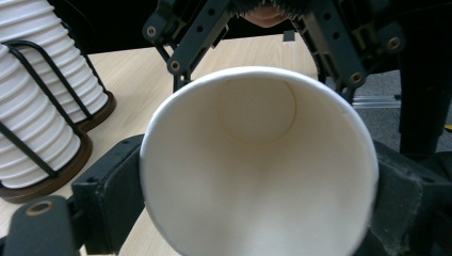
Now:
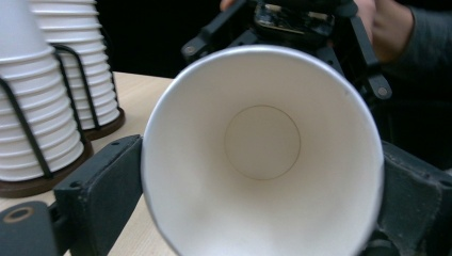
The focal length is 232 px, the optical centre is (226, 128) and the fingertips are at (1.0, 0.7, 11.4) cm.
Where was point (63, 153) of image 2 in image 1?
[60, 150]
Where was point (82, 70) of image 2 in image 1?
[51, 63]
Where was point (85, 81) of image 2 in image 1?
[59, 73]
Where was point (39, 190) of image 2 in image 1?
[49, 191]
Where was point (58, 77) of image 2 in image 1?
[25, 76]
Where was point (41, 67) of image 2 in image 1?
[1, 71]
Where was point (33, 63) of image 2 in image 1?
out of view
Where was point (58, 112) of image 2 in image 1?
[39, 112]
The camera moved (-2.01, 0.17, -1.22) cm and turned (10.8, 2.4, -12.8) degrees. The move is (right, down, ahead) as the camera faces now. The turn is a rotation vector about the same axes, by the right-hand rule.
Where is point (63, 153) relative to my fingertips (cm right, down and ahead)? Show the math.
In image 1: (60, 150)
Lens distortion: small
With the camera's turn undone = (60, 150) rotated by (-10.8, -2.4, 12.8) degrees = (35, 155)
Disparity in x = 35 - 63 = -28 px
Pixels from centre = 35 - 226 = -191 px
Depth = (focal length × move right - pixels from centre × move ahead) / disparity = (232 × (-2.01) - (-191) × (-1.22)) / (-28) = (-466.32 - 233.02) / (-28) = -699.34 / (-28) = 25.0 cm
Right of the camera = (x - centre x) × depth / focal length = (63 - 226) × 25.0 / 232 = -17.6 cm
Down from the camera = (y - centre y) × depth / focal length = (153 - 128) × 25.0 / 232 = 2.7 cm
From the fingertips = (right, down, depth) - fingertips = (-17.6, 2.7, 25.0) - (1.0, 0.7, 11.4) = (-18.6, 2.0, 13.6) cm
If I closed now, would that point be between the fingertips? no
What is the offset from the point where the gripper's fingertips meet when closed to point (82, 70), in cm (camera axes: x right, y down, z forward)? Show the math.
In image 1: (51, 63)
Lens distortion: small
With the camera's turn undone = (51, 63) rotated by (-10.8, -2.4, 12.8) degrees = (58, 70)
Disparity in x = 58 - 82 = -24 px
Pixels from centre = 58 - 226 = -168 px
Depth = (focal length × move right - pixels from centre × move ahead) / disparity = (232 × (-2.01) - (-168) × (-1.22)) / (-24) = (-466.32 - 204.96) / (-24) = -671.28 / (-24) = 28.0 cm
Right of the camera = (x - centre x) × depth / focal length = (82 - 226) × 28.0 / 232 = -17.4 cm
Down from the camera = (y - centre y) × depth / focal length = (70 - 128) × 28.0 / 232 = -7.0 cm
From the fingertips = (right, down, depth) - fingertips = (-17.4, -7.0, 28.0) - (1.0, 0.7, 11.4) = (-18.4, -7.7, 16.6) cm
If I closed now, would that point be between the fingertips? no
